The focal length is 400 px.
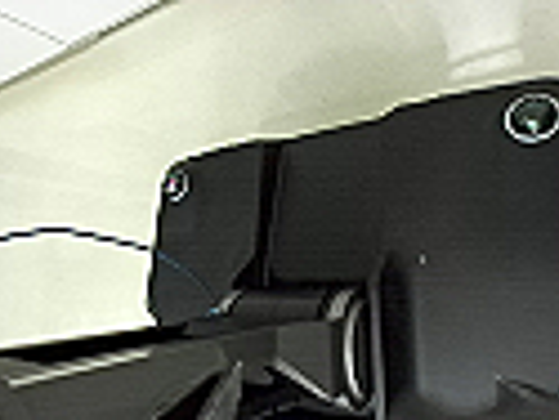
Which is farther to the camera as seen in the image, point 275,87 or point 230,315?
point 275,87

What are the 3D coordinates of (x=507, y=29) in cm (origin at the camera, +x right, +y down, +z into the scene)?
(41.0, -32.7, 70.4)

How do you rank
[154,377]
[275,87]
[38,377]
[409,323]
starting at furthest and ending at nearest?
[275,87] → [409,323] → [154,377] → [38,377]

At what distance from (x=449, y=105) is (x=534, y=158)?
112mm

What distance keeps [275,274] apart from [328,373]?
23.2 centimetres

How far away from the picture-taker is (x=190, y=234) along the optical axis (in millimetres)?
679

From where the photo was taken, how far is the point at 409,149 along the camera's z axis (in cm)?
48.2

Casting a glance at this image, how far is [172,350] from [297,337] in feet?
0.443

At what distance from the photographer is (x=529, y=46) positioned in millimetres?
681

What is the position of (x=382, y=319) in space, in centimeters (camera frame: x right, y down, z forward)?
(11.3, 12.1, 43.8)

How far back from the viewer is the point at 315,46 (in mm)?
915

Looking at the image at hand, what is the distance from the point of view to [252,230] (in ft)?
1.985

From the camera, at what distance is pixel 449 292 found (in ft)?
1.398

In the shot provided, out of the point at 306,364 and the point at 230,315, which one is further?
the point at 230,315

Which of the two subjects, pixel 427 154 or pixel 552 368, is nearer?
pixel 552 368

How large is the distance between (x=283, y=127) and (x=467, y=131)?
53.3 centimetres

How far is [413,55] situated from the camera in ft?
2.599

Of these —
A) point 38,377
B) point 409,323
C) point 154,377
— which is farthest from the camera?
point 409,323

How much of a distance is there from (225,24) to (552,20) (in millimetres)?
747

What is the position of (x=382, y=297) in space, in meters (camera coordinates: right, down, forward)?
(0.115, 0.097, 0.444)

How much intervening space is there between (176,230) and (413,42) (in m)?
0.585

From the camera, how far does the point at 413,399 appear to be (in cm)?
41.7

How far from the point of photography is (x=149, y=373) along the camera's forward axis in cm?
24.4
